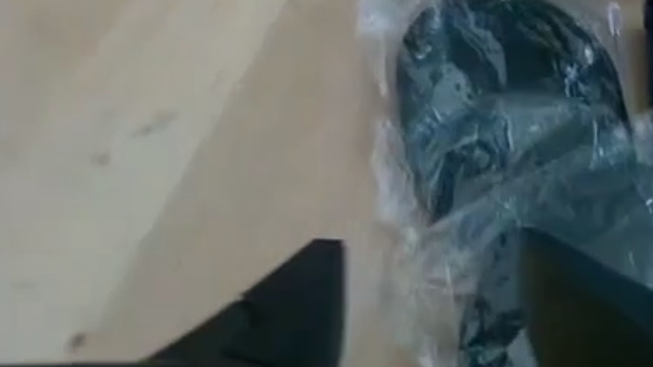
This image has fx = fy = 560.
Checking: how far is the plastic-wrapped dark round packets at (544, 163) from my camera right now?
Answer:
161mm.
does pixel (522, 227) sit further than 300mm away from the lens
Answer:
Nope.
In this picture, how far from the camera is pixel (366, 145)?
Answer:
167mm.
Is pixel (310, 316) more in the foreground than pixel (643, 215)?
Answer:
Yep.
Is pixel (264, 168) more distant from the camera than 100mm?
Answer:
Yep.
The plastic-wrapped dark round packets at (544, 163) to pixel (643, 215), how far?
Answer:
32mm.
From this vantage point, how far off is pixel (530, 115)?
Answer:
167mm.
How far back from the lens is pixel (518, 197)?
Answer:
157mm.
